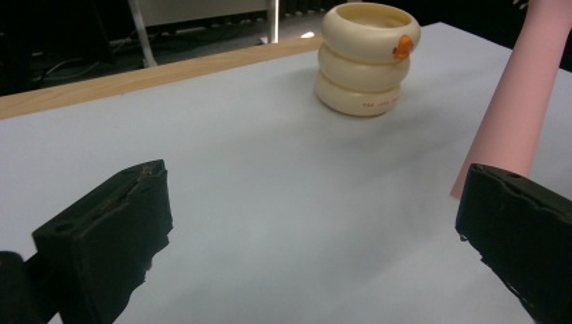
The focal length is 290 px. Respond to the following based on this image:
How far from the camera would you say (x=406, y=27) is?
0.923ft

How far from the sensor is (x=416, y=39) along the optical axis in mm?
287

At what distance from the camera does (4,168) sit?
262 millimetres

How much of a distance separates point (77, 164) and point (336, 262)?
9.72 inches

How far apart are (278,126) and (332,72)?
82 mm

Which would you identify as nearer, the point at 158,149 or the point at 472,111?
the point at 158,149

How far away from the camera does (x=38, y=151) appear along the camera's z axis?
0.913 ft

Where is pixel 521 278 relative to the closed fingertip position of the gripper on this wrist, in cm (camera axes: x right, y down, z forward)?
(4.6, 2.0, -4.5)

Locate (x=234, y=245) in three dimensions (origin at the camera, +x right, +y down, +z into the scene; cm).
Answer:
(-3.9, 6.1, 21.7)

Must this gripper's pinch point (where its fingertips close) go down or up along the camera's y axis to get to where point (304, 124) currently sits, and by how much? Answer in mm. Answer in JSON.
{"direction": "up", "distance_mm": 49}

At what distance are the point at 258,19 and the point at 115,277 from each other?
7.322ft

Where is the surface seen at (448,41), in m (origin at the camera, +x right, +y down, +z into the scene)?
(0.286, -0.214, 0.512)

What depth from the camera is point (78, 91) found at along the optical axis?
1.286 ft

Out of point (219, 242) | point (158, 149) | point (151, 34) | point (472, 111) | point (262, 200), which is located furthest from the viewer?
point (151, 34)

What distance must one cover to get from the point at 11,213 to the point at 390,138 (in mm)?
344

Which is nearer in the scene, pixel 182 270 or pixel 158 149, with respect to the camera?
pixel 182 270

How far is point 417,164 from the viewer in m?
0.29

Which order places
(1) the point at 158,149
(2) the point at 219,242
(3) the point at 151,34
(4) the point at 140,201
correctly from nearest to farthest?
1. (4) the point at 140,201
2. (2) the point at 219,242
3. (1) the point at 158,149
4. (3) the point at 151,34

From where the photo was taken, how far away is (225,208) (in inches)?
9.45

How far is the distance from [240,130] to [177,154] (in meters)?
0.07

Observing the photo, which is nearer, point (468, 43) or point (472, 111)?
point (472, 111)

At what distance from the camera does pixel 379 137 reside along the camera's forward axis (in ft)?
1.03

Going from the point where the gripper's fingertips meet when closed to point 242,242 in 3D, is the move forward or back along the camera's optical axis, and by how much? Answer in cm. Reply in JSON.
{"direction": "forward", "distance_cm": 10.5}

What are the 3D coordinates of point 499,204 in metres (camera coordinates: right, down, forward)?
(0.054, 0.011, 0.074)

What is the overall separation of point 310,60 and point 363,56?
165 millimetres

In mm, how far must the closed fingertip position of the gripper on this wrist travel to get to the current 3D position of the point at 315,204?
137

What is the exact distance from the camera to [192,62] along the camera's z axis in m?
0.46
